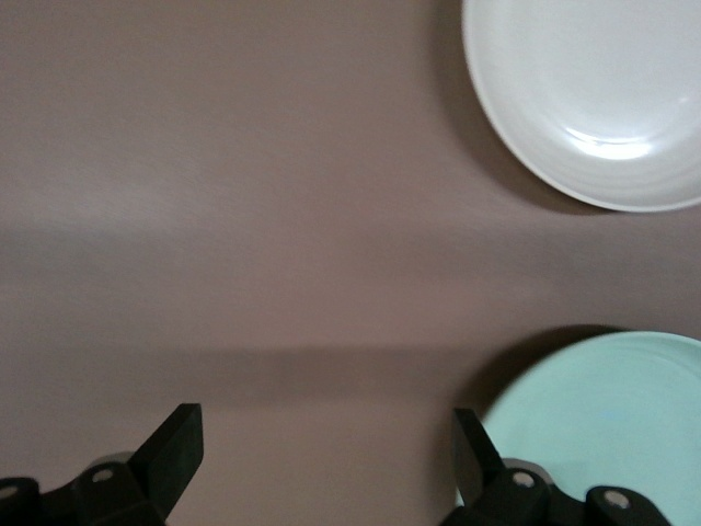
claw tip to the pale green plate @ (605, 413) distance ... 19.1 cm
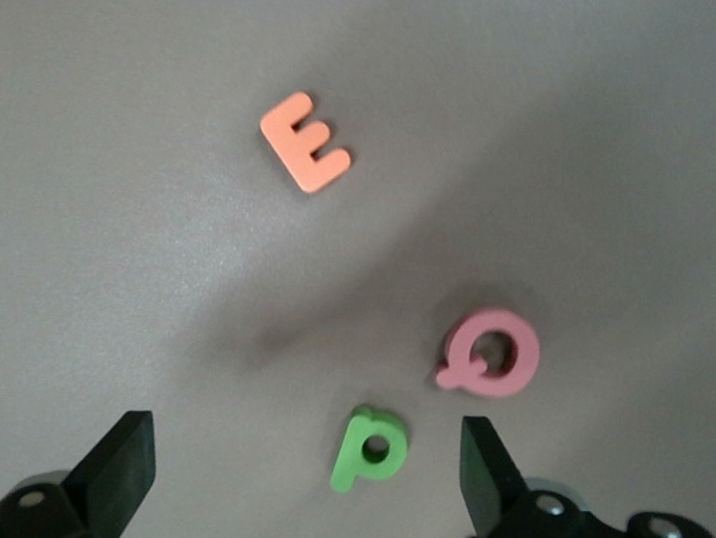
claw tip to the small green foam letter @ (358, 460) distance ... 4.1 cm
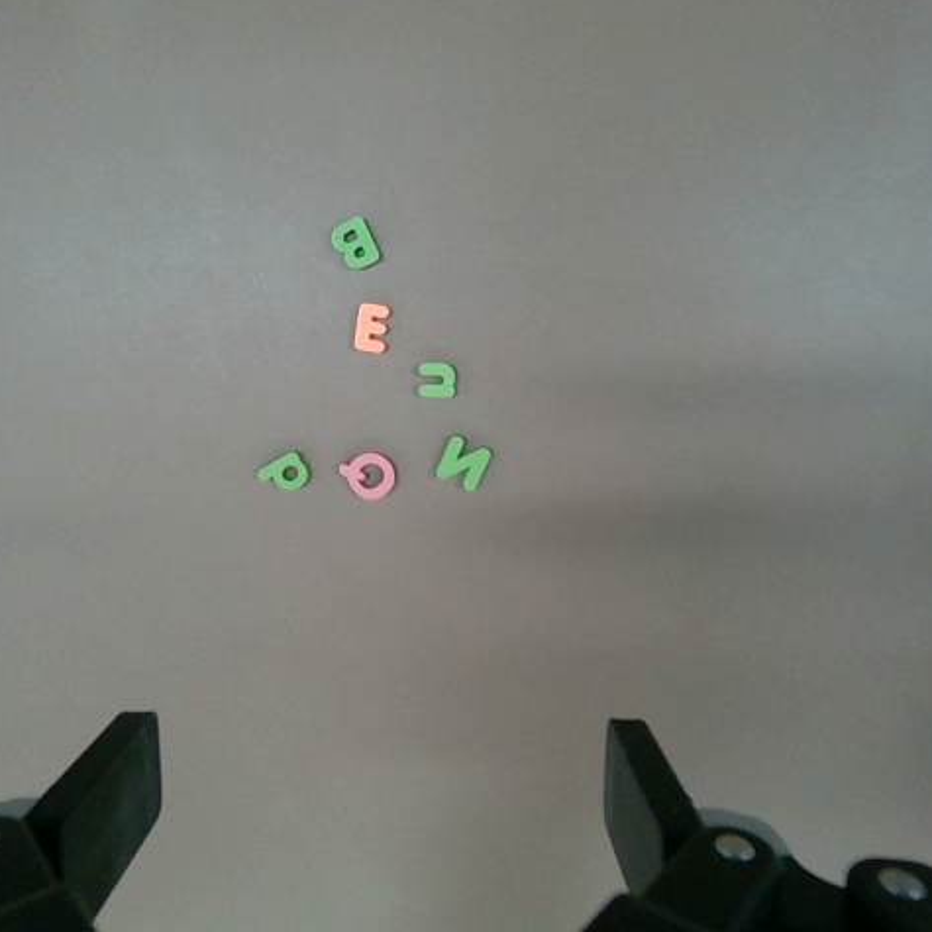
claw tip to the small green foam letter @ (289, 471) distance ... 38.8 cm
